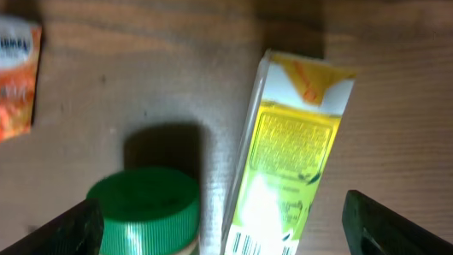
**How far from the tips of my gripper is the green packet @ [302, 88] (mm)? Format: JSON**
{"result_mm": 68}

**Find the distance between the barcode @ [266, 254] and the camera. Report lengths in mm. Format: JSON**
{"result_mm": 143}

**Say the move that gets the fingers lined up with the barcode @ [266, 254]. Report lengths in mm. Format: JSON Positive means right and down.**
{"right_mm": 26, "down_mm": 53}

